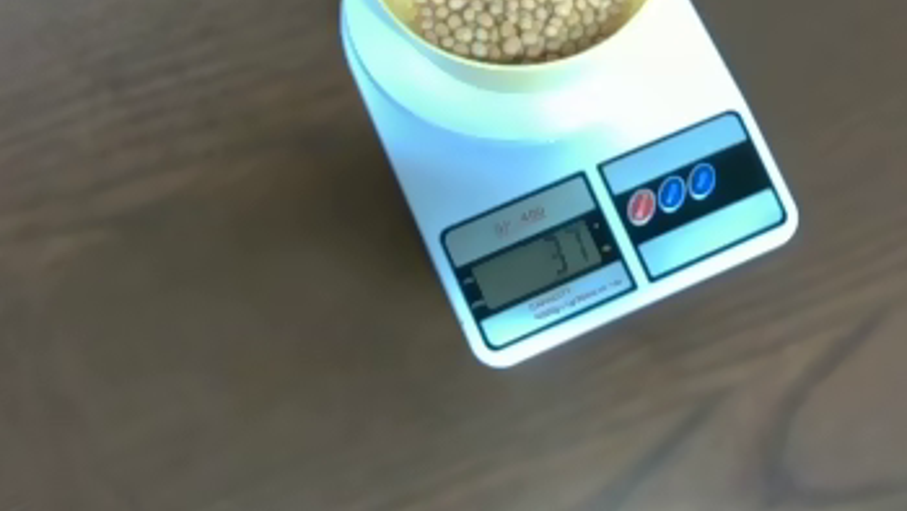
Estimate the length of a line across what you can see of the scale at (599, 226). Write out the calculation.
Real span ≈ 14.9 cm
Edge pixels: (398, 173), (709, 37)
Span in the image = √((709 − 398)² + (173 − 37)²) = 339 px
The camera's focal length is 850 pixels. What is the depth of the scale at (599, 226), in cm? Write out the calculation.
Distance from the camera = focal length × real span ÷ span in the image = 850 × 14.9 ÷ 339 = 37.4 cm
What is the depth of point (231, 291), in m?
0.365
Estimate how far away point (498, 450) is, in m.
0.351
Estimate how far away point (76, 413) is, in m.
0.351
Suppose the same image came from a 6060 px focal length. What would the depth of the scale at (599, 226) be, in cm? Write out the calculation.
Distance from the camera = focal length × real span ÷ span in the image = 6060 × 14.9 ÷ 339 = 266.4 cm
